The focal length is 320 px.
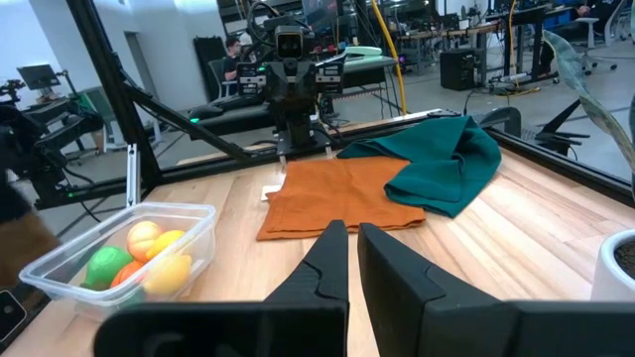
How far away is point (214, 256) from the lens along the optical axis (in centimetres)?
44.0

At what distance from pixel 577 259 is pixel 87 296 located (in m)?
0.472

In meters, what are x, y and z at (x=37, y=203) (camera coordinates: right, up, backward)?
(-0.632, -0.049, -0.727)

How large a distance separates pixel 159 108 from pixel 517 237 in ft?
2.253

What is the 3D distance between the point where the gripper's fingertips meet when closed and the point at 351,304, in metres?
0.234

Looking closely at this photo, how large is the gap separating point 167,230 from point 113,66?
0.407 metres

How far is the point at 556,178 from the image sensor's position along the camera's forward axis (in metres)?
0.465

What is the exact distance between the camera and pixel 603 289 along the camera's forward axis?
0.218 metres

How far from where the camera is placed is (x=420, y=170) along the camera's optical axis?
0.524 metres

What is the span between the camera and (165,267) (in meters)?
0.342

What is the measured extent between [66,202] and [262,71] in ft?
1.881

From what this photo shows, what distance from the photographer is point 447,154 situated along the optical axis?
555 mm

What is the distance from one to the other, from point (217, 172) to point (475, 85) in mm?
4492

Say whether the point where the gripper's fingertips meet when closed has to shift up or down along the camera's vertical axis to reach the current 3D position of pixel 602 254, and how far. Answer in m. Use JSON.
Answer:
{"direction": "down", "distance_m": 0.032}

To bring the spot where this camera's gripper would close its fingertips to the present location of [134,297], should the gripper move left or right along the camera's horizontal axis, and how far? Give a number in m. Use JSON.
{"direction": "left", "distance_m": 0.187}

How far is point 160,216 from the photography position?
0.447 metres

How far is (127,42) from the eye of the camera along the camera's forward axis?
4.613 meters

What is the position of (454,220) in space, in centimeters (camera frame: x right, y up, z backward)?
(18.1, -5.0, -41.6)

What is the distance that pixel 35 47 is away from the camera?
3.526m

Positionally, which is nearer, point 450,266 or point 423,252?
point 450,266

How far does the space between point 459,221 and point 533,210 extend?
0.300 feet

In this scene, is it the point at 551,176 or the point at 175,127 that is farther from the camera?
the point at 175,127

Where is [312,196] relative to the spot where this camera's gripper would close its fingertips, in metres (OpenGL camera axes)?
(-0.015, -0.005, -0.415)

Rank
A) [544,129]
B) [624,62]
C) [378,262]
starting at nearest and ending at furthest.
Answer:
[378,262]
[544,129]
[624,62]

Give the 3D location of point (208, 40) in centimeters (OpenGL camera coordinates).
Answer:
(-162.9, 218.9, -494.5)

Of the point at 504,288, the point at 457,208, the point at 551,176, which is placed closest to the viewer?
the point at 504,288
